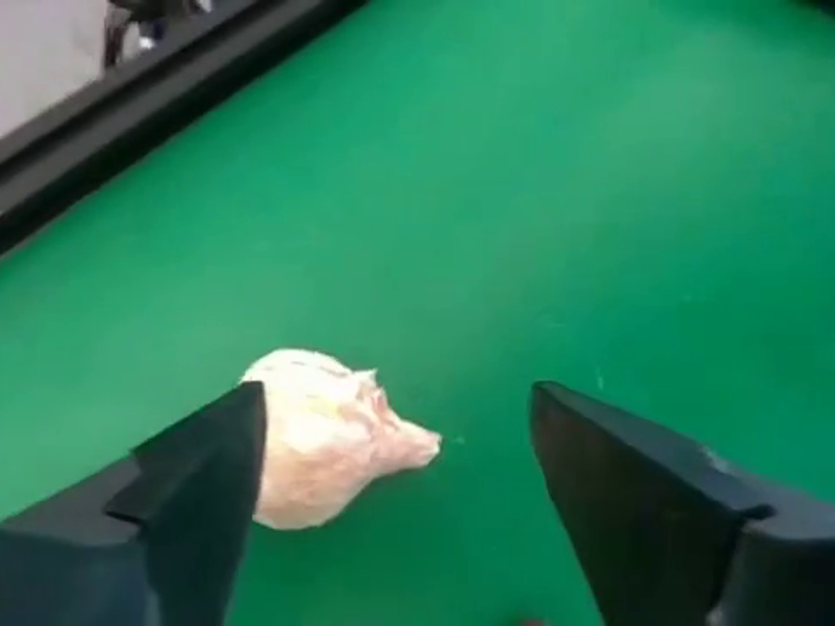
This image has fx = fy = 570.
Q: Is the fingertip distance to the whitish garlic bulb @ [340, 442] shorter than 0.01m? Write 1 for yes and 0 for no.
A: 0
